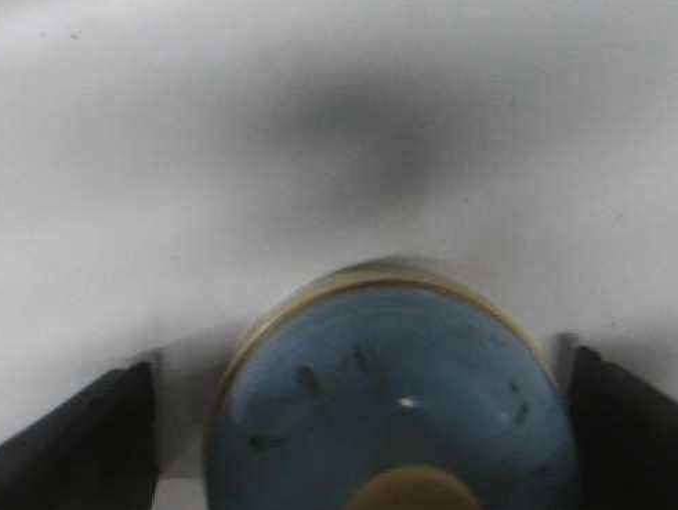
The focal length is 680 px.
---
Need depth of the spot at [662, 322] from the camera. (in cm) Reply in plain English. The scene depth at the spot at [662, 322] is 12.9cm.
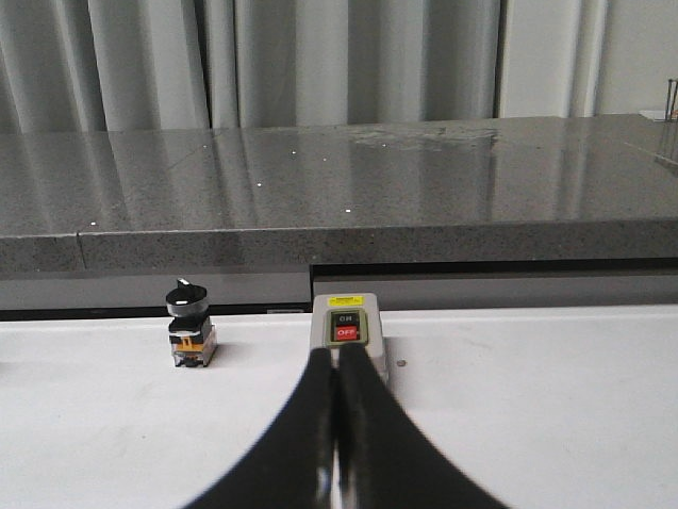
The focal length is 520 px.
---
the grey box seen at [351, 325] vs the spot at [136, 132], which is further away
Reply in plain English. Of the grey box seen at [351, 325] and the spot at [136, 132], the one farther from the camera is the spot at [136, 132].
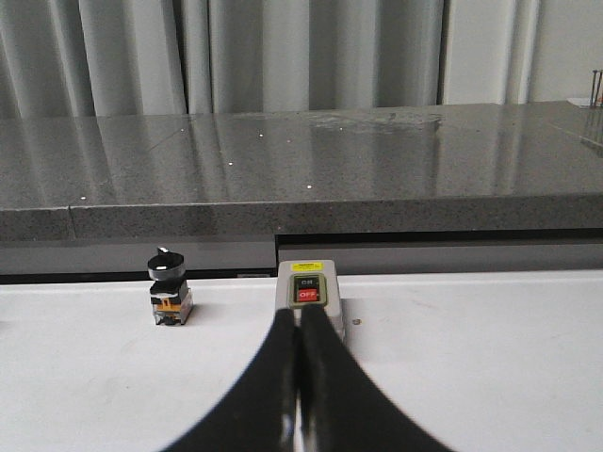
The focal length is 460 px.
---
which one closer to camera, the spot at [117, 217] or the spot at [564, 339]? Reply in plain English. Checking the spot at [117, 217] against the spot at [564, 339], the one with less depth is the spot at [564, 339].
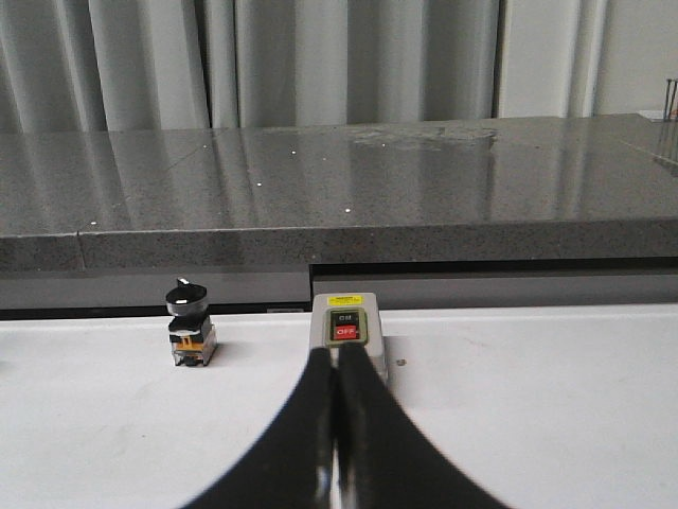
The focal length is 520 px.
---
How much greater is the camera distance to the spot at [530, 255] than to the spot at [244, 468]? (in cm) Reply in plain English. Along the optical axis, the spot at [530, 255] is offset behind the spot at [244, 468] by 43.6cm.
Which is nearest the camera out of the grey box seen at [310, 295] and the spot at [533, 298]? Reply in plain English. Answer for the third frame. Of the grey box seen at [310, 295] and the spot at [533, 298], the shallower in depth is the grey box seen at [310, 295].
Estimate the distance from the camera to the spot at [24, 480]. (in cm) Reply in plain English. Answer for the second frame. The estimated depth of the spot at [24, 480] from the camera is 35.2cm.
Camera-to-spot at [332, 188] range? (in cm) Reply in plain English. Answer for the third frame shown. Seen from the camera, the spot at [332, 188] lies at a depth of 54.0cm.
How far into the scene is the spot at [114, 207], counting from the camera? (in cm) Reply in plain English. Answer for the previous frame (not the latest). From where the picture was taken, the spot at [114, 207] is about 50.7cm away.
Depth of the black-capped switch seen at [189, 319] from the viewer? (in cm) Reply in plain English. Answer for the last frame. The photo places the black-capped switch seen at [189, 319] at a depth of 44.5cm.
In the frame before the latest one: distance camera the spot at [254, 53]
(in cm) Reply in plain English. The distance from the camera to the spot at [254, 53] is 109.5cm.
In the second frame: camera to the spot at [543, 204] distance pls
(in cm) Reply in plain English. Seen from the camera, the spot at [543, 204] lies at a depth of 54.4cm.
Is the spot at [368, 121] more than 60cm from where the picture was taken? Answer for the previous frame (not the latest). yep
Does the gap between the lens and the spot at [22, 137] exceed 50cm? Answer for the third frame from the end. yep
